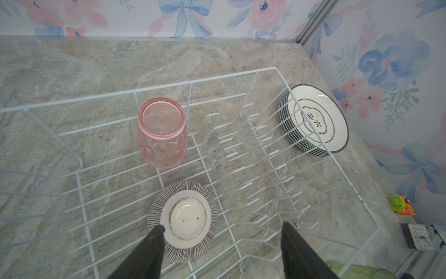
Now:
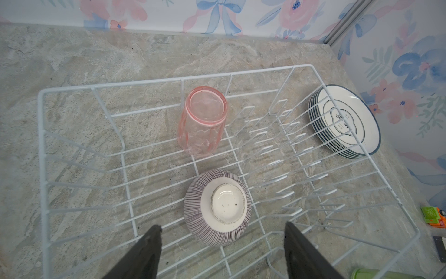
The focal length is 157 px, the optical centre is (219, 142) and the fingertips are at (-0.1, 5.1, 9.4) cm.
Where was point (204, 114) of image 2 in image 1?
[159, 127]
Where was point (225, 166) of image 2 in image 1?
[194, 175]
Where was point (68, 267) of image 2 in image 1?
out of view
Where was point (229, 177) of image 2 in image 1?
[193, 189]
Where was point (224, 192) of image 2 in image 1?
[185, 206]
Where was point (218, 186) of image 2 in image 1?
[177, 201]
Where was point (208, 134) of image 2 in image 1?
[167, 146]
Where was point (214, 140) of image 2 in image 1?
[176, 151]
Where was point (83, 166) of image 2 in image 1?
[32, 193]
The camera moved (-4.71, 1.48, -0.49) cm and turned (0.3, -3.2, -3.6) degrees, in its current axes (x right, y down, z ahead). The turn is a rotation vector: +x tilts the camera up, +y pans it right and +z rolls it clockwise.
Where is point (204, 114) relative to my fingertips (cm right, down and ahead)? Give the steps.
In image 1: (159, 127)
Lens distortion: small
Corrected for the turn = (159, 127) rotated by (-0.3, 3.2, 3.6) degrees = (170, 125)
Disparity in x = 170 - 204 = -34 px
Pixels from centre = 170 - 219 = -49 px
Depth = (focal length * move right - pixels from centre * move ahead) / disparity = (157 * (-4.71) - (-49) * (-0.49)) / (-34) = (-739.47 - 24.01) / (-34) = -763.48 / (-34) = 22.5 cm
Right of the camera = (x - centre x) * depth / focal length = (204 - 219) * 22.5 / 157 = -2.1 cm
Down from the camera = (y - centre y) * depth / focal length = (114 - 142) * 22.5 / 157 = -4.0 cm
Offset = (right, down, depth) - fingertips = (-2.1, -4.0, 22.5) - (-0.1, 5.1, 9.4) = (-2.0, -9.1, 13.1) cm
Between the fingers? no
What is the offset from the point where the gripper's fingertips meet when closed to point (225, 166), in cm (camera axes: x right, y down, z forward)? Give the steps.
In image 1: (194, 175)
Lens distortion: small
Corrected for the turn = (194, 175) rotated by (-0.3, 3.2, 3.6) degrees = (201, 174)
Disparity in x = 201 - 225 = -24 px
Pixels from centre = 201 - 219 = -18 px
Depth = (focal length * move right - pixels from centre * move ahead) / disparity = (157 * (-4.71) - (-18) * (-0.49)) / (-24) = (-739.47 - 8.82) / (-24) = -748.29 / (-24) = 31.2 cm
Right of the camera ≈ 1.2 cm
Down from the camera ≈ 4.4 cm
Offset = (right, down, depth) - fingertips = (1.2, 4.4, 31.2) - (-0.1, 5.1, 9.4) = (1.3, -0.7, 21.8) cm
Between the fingers? no
